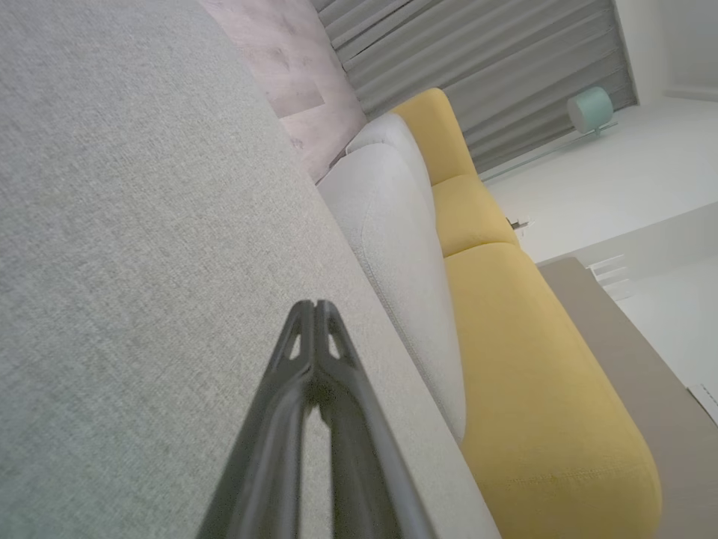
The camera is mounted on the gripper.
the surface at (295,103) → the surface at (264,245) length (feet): 5.4
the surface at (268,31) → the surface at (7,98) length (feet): 6.4
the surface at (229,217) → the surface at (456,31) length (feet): 12.1
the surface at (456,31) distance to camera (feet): 10.5
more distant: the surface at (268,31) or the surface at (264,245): surface at (268,31)
